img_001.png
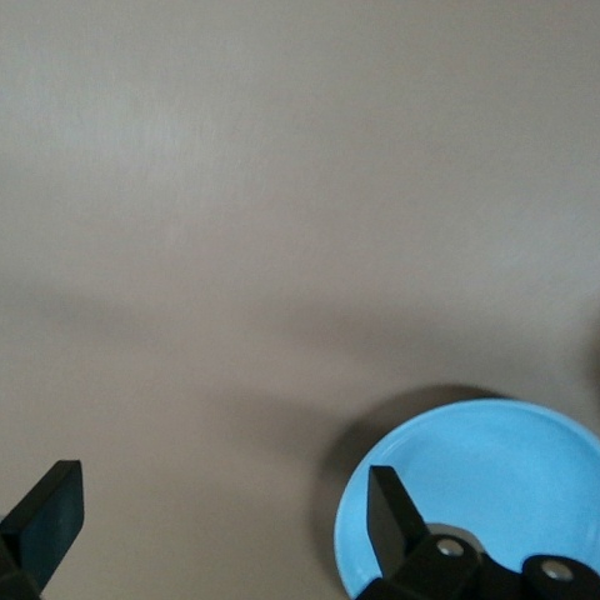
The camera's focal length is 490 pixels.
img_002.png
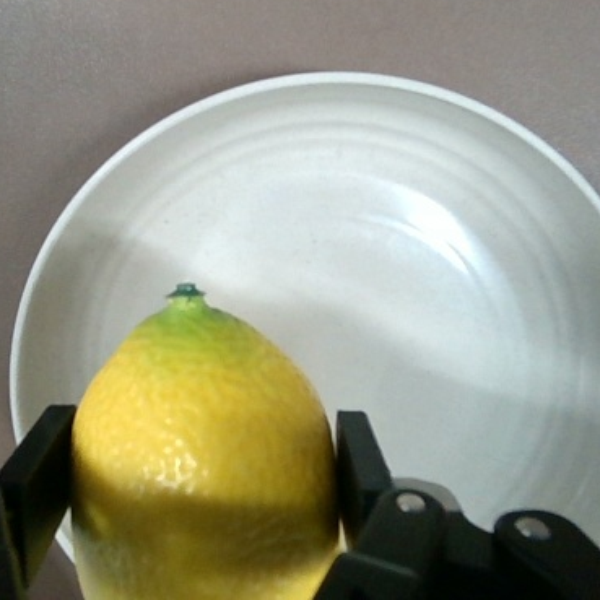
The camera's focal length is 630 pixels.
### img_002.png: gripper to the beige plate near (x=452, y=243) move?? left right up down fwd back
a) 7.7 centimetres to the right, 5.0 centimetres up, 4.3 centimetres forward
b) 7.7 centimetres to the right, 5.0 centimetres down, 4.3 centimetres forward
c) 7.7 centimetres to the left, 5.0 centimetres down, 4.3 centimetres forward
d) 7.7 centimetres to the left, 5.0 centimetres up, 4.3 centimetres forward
a

